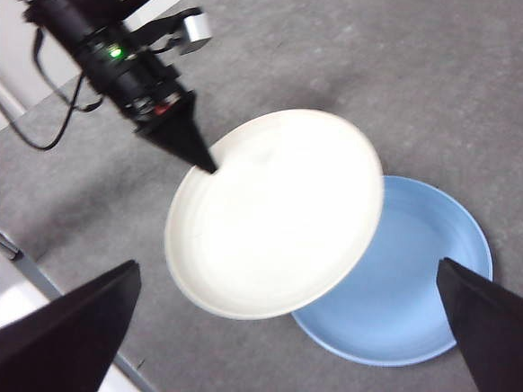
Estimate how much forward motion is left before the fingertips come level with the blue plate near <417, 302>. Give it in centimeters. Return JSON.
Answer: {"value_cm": 20.5}
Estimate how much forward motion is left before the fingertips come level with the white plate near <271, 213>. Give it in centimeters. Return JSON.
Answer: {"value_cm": 21.4}
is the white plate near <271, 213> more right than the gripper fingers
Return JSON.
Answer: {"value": false}
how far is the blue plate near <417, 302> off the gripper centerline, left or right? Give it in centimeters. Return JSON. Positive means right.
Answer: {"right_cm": 11.9}
